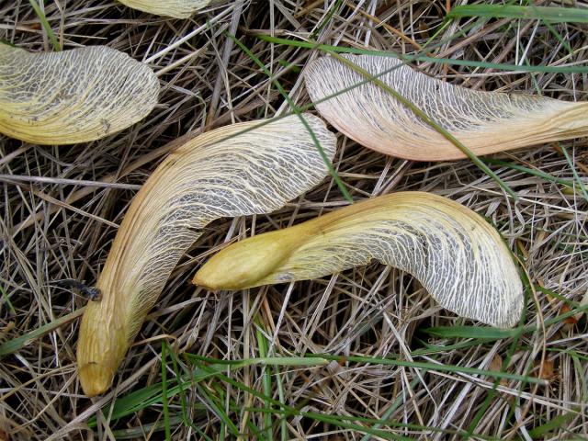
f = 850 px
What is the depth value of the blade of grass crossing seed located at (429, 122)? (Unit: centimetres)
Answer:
11.3
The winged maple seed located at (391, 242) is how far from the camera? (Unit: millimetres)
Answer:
110
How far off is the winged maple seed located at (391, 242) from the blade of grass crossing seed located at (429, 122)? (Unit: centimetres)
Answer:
1.7
